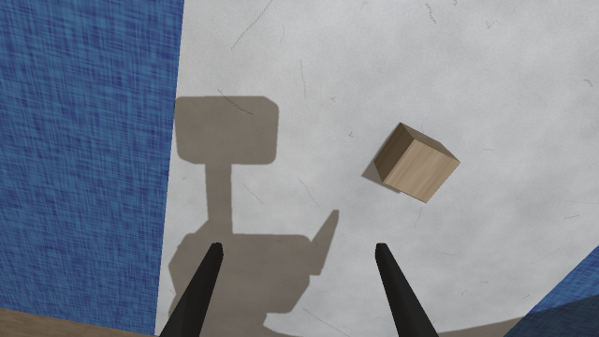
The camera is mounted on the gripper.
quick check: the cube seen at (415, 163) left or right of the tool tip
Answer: Right
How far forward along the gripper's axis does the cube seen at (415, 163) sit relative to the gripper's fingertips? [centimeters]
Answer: 3.0 cm
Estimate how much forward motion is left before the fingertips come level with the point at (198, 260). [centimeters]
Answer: 6.5 cm
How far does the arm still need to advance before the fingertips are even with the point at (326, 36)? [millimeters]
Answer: 61 mm
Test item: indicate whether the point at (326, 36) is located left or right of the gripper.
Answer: Right
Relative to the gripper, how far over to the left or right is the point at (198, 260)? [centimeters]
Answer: 7.8 cm left
